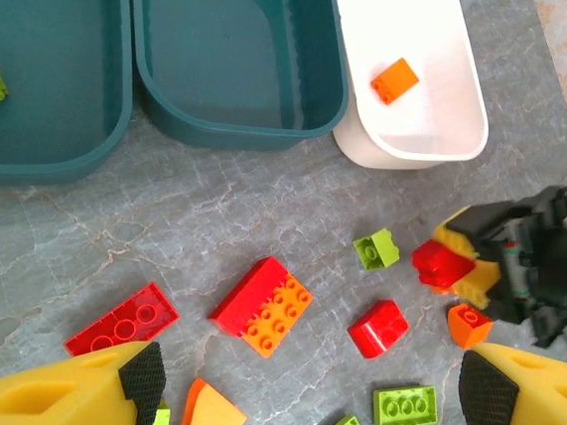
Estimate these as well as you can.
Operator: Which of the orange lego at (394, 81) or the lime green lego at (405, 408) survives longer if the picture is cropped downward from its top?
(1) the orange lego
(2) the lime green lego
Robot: (2) the lime green lego
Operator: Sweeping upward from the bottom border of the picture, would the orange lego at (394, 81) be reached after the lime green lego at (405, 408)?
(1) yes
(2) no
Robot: (1) yes
